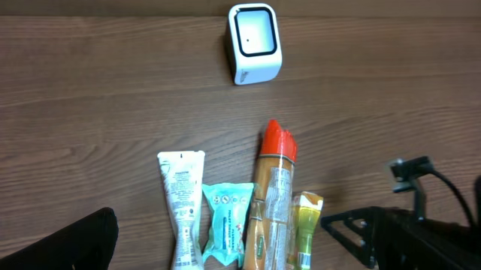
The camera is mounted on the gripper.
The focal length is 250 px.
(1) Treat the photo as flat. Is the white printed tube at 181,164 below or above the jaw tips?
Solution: above
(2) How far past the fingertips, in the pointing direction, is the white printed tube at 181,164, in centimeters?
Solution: 26.7
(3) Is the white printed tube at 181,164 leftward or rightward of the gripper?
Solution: left
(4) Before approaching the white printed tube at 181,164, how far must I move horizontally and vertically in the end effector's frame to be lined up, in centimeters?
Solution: left: 9.8, down: 14.6
